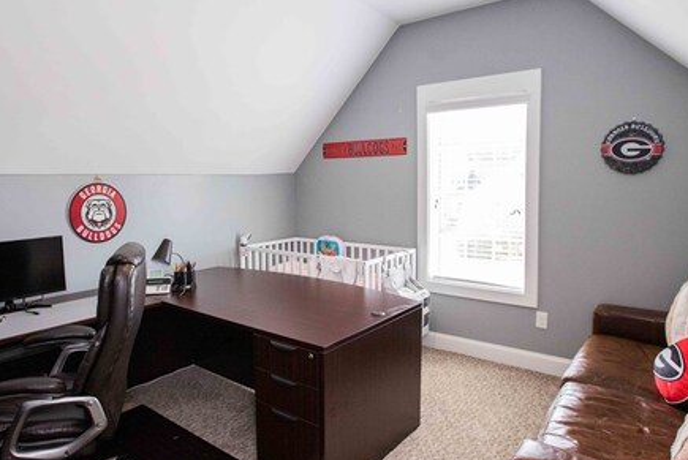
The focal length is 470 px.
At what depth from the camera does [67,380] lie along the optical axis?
2.03m

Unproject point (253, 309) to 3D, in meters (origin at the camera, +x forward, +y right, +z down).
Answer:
(2.53, -0.50, 0.43)

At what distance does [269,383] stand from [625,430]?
1489 millimetres

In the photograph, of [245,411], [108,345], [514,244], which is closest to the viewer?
[108,345]

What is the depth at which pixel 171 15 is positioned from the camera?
2.46 meters

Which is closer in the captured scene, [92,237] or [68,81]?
[68,81]

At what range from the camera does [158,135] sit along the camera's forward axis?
3179mm

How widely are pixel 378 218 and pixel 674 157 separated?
2143 mm

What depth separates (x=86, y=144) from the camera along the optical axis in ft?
9.33

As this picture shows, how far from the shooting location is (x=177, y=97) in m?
3.01

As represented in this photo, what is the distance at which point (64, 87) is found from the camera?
2.44m

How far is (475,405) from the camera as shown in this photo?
10.1 ft

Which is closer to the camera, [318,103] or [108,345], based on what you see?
[108,345]

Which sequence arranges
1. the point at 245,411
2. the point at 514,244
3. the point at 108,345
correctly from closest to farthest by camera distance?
the point at 108,345, the point at 245,411, the point at 514,244

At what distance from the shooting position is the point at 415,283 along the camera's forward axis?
3.98m

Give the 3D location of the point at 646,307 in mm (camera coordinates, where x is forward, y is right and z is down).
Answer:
(3230, 1927, 492)

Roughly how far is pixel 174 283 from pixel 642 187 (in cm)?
307

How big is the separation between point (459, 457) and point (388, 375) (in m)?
0.59

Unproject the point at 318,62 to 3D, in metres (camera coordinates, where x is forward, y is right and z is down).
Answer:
(3.62, -0.21, -1.32)

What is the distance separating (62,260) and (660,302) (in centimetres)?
377

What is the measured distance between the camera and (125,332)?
1784 millimetres

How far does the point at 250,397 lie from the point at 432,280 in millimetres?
1795

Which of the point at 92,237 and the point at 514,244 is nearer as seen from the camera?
the point at 92,237
